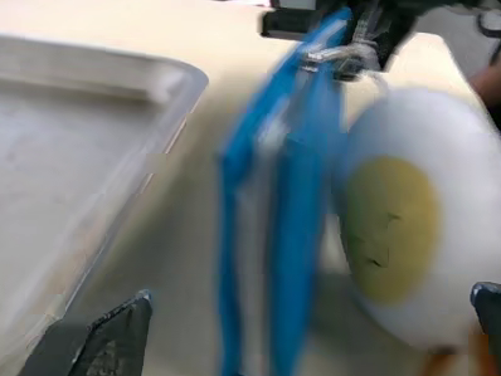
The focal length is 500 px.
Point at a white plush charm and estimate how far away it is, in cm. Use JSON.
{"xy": [427, 184], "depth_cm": 14.8}
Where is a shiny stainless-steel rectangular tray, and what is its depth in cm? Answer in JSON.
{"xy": [10, 147], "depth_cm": 26.5}
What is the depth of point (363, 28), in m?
0.234
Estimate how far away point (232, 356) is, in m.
0.139
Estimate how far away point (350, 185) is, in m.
0.169
